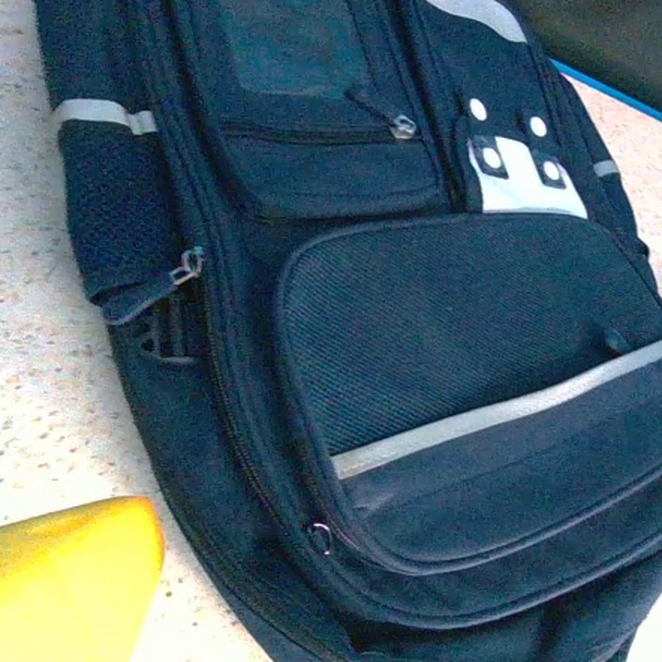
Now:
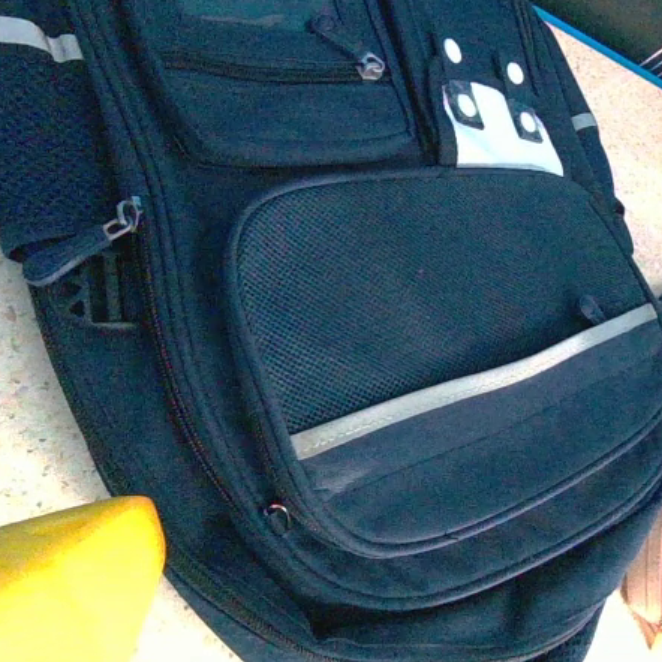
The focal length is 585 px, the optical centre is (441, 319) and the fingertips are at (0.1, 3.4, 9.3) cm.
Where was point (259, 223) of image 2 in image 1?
[304, 268]
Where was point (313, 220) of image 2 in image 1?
[351, 264]
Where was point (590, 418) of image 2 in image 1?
[620, 445]
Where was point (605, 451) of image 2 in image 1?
[636, 476]
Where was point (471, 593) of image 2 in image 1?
[504, 615]
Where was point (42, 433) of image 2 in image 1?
[112, 457]
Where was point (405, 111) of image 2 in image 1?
[434, 165]
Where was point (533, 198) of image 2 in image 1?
[558, 239]
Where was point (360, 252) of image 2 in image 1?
[393, 292]
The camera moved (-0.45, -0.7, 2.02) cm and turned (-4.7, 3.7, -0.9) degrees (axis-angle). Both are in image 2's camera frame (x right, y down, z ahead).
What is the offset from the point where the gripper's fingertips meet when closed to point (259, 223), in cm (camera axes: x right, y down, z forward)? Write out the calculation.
In image 1: (304, 268)
Lens distortion: small
With the camera's turn undone = (304, 268) rotated by (4.7, -3.7, 0.9) degrees = (263, 215)
Parallax in y = 215 − 223 = -8 px, too small to triangulate
Depth by eye ≈ 21.9 cm
Right of the camera = (x − centre x) × depth ÷ focal length = (259 − 441) × 21.9 ÷ 585 = -6.8 cm
Down from the camera = (y − centre y) × depth ÷ focal length = (223 − 319) × 21.9 ÷ 585 = -3.6 cm
Offset = (right, down, depth) − fingertips = (-6.8, -3.6, 21.9) − (0.1, 3.4, 9.3) = (-6.9, -7.0, 12.6) cm
Would closing now pinch that exact spot? no
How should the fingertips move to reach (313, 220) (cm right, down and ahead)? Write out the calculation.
In image 1: (351, 264)
Lens distortion: small
With the camera's turn undone = (351, 264) rotated by (4.7, -3.7, 0.9) degrees = (312, 212)
Parallax in y = 212 − 220 = -8 px, too small to triangulate
Depth by eye ≈ 23.4 cm
Right of the camera = (x − centre x) × depth ÷ focal length = (313 − 441) × 23.4 ÷ 585 = -5.1 cm
Down from the camera = (y − centre y) × depth ÷ focal length = (220 − 319) × 23.4 ÷ 585 = -4.0 cm
Offset = (right, down, depth) − fingertips = (-5.1, -4.0, 23.4) − (0.1, 3.4, 9.3) = (-5.2, -7.4, 14.1) cm
Would closing now pinch that exact spot? no
